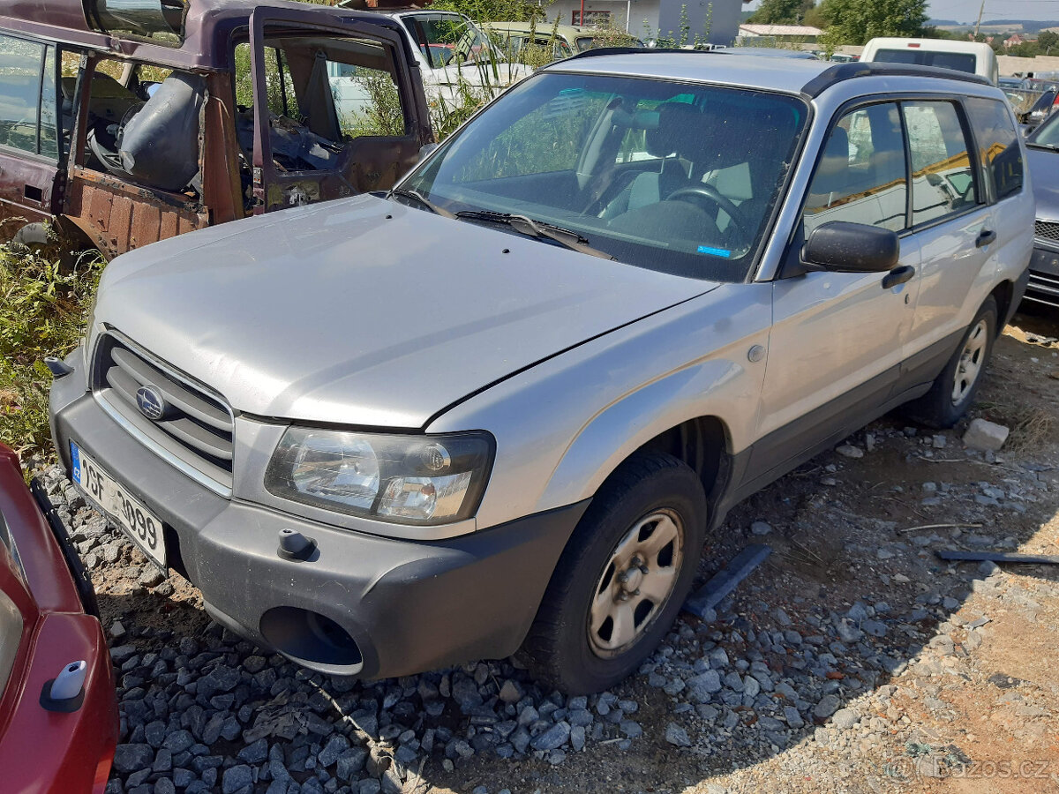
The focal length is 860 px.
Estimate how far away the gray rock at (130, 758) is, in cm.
224.0
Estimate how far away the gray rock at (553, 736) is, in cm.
237.1
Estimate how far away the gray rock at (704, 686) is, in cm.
263.1
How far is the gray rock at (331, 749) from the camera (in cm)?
229.1
